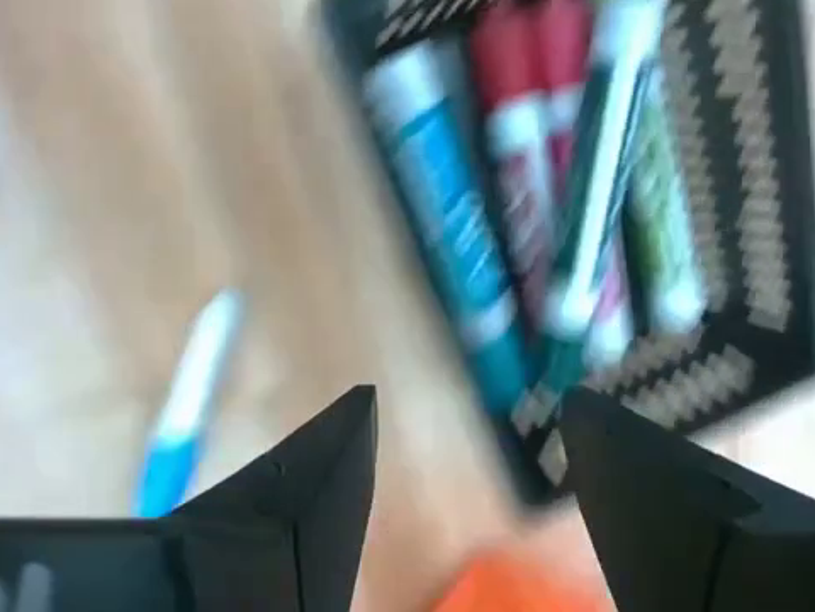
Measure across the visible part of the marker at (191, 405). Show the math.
Real size ≈ 1.4 cm
Opposite edges: (167, 398), (210, 411)
Size in pixels = √((210 - 167)² + (411 - 398)²) = 45 px
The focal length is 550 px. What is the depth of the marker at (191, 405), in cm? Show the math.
Depth = focal length × real size / size in pixels = 550 × 1.4 / 45 = 17.1 cm
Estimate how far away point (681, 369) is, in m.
0.192
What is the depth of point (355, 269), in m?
0.186
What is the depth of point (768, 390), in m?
0.175
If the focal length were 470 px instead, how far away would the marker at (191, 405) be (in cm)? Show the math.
Depth = focal length × real size / size in pixels = 470 × 1.4 / 45 = 14.6 cm
